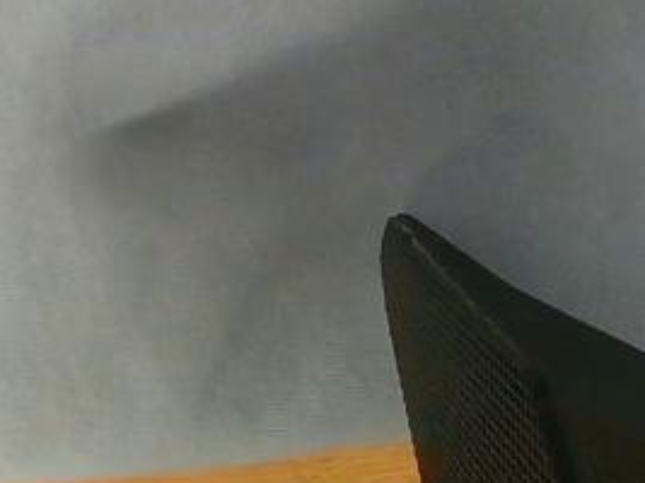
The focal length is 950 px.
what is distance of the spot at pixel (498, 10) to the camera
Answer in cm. Close to 14.1 centimetres.
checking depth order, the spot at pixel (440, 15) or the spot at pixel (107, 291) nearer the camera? Going with the spot at pixel (440, 15).
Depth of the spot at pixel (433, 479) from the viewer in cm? It's roughly 13.0 centimetres from the lens.
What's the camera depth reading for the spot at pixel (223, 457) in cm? It's 19.5 centimetres away.
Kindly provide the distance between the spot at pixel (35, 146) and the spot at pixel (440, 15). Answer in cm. That's roughly 7.8 centimetres.
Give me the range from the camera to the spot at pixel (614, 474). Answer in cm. It's 7.4 centimetres away.
